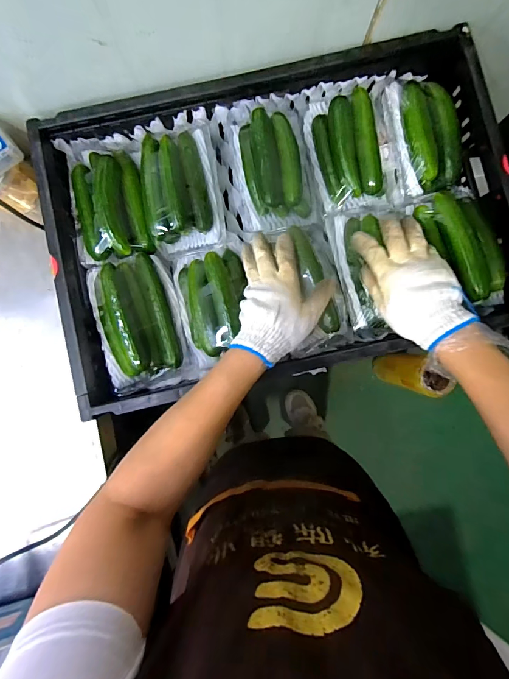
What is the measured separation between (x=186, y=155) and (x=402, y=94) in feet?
1.015

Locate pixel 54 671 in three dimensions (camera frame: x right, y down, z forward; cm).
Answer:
(-11.1, 18.2, 20.9)

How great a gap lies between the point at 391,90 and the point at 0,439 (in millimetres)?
819

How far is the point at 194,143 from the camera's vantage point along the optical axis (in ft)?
1.498

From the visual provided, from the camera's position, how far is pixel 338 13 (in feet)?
1.241

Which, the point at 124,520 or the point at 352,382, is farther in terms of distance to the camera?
the point at 352,382

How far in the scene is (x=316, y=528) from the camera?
1.196 ft

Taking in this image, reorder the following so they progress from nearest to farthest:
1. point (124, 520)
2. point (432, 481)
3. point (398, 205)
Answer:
point (124, 520), point (398, 205), point (432, 481)

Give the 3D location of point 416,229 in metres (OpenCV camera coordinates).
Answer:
(0.202, -0.139, 0.421)

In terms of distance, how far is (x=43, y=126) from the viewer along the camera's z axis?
42.5cm

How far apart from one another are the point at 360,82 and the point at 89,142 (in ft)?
1.294

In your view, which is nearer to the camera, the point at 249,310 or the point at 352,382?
the point at 249,310

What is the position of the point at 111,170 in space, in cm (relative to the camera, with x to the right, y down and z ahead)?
(-18.7, -22.3, 43.9)

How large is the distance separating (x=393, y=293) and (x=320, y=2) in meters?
0.342

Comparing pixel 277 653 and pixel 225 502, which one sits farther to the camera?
pixel 225 502

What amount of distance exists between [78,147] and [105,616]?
0.531 metres

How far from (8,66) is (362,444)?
4.400 ft

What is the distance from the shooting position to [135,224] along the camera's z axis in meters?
0.466

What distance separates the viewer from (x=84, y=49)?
36.7 centimetres

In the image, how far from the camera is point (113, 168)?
17.33 inches

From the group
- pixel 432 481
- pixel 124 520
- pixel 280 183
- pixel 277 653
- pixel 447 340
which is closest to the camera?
pixel 277 653

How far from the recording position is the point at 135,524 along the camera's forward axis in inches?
12.13

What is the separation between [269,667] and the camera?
217 mm
